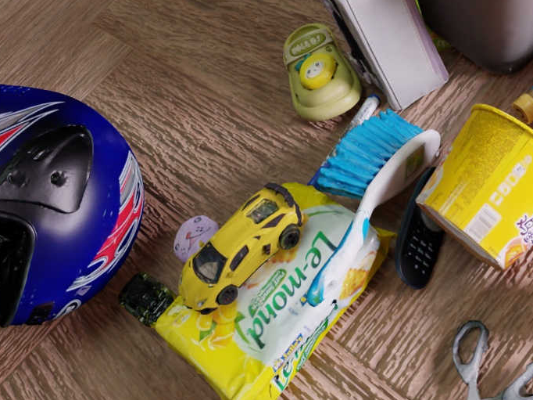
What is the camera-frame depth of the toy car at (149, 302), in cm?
83.4
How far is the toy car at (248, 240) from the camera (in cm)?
73.0
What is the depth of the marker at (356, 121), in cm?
87.1
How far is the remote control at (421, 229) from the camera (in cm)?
73.9
